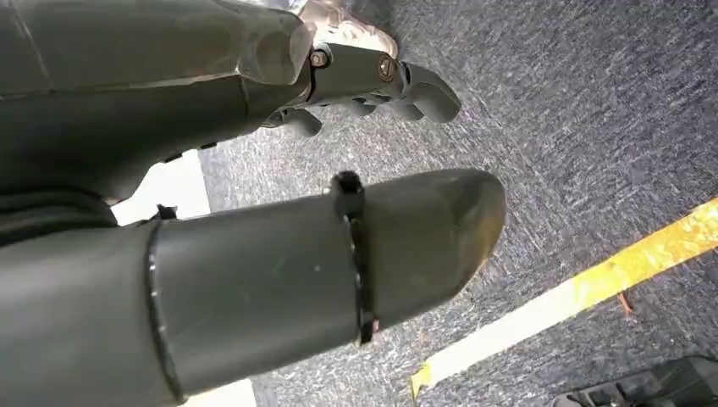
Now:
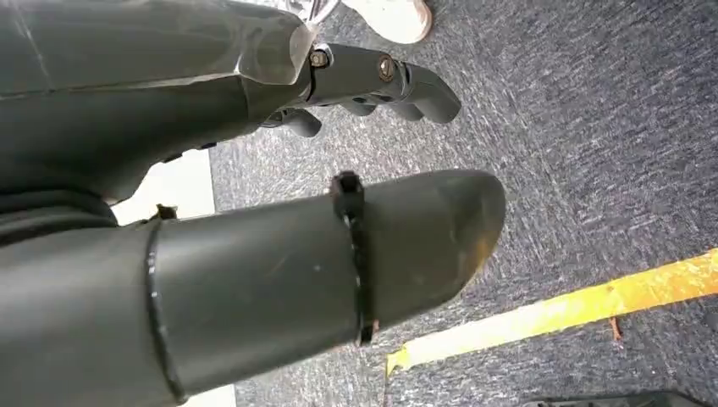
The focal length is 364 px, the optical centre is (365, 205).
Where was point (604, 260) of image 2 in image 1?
[599, 238]
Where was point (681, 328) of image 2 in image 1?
[687, 290]
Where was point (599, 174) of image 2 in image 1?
[576, 157]
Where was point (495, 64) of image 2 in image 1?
[462, 76]
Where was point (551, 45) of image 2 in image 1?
[508, 50]
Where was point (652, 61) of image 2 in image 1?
[600, 47]
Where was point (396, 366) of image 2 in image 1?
[422, 386]
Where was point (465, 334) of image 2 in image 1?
[482, 338]
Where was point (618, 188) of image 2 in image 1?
[597, 167]
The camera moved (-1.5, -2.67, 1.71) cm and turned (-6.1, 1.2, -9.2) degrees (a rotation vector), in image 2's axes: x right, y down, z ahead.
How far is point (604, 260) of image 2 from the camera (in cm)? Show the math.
Match in image 1: (599, 238)
Lens distortion: small
With the camera's turn undone = (599, 238) rotated by (6.1, -1.2, 9.2) degrees = (581, 235)
Parallax in y = 235 - 260 = -25 px
Pixels from centre = 235 - 205 = 30 px
Depth = (focal length × move down - pixels from centre × move ahead) / parallax = (364 × (-2.67) - 30 × 1.71) / (-25) = (-971.88 - 51.3) / (-25) = -1023.18 / (-25) = 40.9 cm
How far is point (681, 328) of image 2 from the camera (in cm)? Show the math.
Match in image 1: (687, 290)
Lens distortion: small
With the camera's turn undone = (687, 290) rotated by (6.1, -1.2, 9.2) degrees = (652, 296)
Parallax in y = 296 - 328 = -32 px
Pixels from centre = 296 - 205 = 91 px
Depth = (focal length × move down - pixels from centre × move ahead) / parallax = (364 × (-2.67) - 91 × 1.71) / (-32) = (-971.88 - 155.61) / (-32) = -1127.49 / (-32) = 35.2 cm
